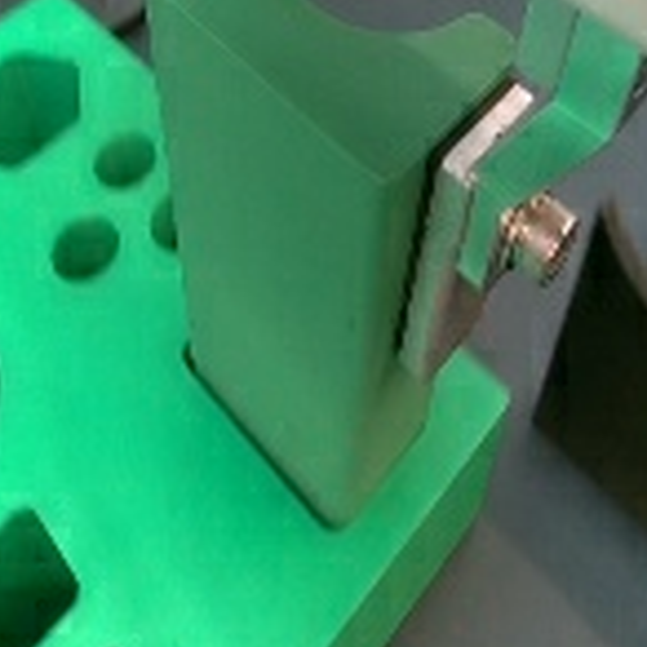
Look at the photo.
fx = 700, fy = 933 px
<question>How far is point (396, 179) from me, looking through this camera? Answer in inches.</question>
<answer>4.2 inches.</answer>
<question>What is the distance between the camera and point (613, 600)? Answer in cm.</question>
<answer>21.7 centimeters.</answer>
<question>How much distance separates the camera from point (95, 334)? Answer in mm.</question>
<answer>203 millimeters.</answer>
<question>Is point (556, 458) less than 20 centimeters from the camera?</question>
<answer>No.</answer>
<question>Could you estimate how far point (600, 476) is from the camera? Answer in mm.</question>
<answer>233 millimeters.</answer>
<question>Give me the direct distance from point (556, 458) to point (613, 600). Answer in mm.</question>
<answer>39 millimeters.</answer>
